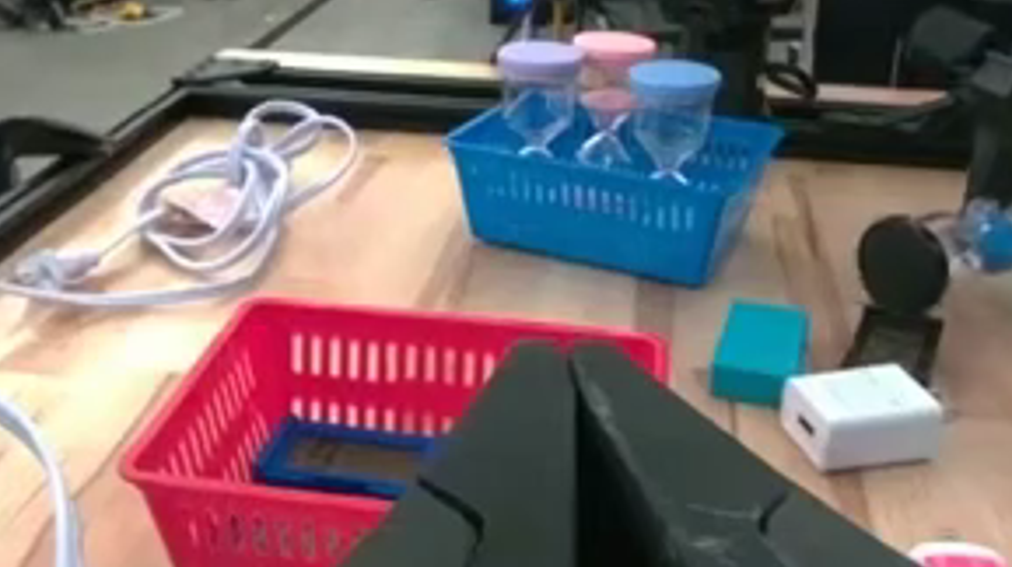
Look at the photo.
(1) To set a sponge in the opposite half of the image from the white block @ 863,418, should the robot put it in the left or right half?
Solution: left
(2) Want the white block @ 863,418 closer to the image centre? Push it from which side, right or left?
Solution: right
